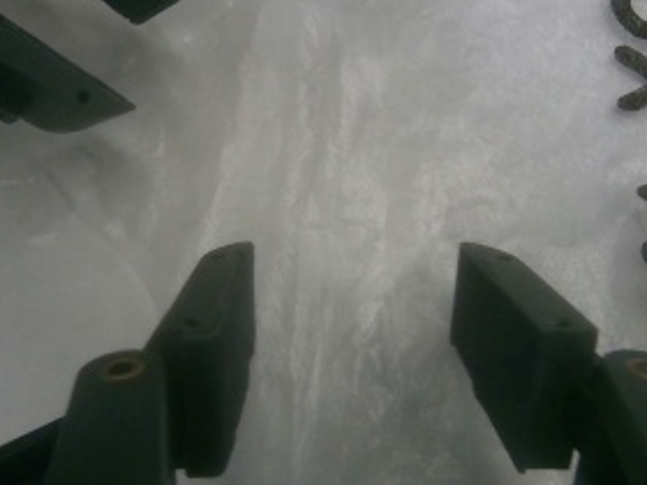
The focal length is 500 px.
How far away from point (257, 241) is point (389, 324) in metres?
0.039

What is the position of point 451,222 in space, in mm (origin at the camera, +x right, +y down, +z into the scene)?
(32, -5, 126)

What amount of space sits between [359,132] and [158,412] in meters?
0.097

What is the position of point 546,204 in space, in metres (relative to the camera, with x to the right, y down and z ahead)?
(0.056, -0.010, 0.127)

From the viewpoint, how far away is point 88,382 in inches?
2.54

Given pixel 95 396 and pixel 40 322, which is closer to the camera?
pixel 95 396

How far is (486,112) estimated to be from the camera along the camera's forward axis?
13.8cm

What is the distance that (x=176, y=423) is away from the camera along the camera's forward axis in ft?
0.231

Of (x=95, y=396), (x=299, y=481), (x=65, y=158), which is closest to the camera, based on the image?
(x=95, y=396)

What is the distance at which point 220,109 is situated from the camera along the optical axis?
0.141m

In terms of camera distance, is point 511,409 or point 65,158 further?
point 65,158

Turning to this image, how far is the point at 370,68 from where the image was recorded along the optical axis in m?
0.145

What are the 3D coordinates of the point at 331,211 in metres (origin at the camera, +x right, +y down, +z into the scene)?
(0.002, -0.008, 0.129)

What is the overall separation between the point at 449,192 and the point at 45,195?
0.108 meters

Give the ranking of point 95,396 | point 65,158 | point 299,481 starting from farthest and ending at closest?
1. point 65,158
2. point 299,481
3. point 95,396

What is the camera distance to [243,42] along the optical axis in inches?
5.86

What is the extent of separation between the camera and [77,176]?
135mm

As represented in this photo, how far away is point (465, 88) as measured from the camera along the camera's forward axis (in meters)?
0.141

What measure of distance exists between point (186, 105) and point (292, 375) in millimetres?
81

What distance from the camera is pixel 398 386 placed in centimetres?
11.3

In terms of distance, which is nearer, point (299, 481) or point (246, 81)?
point (299, 481)

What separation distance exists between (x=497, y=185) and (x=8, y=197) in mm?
130

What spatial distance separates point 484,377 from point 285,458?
5.0cm
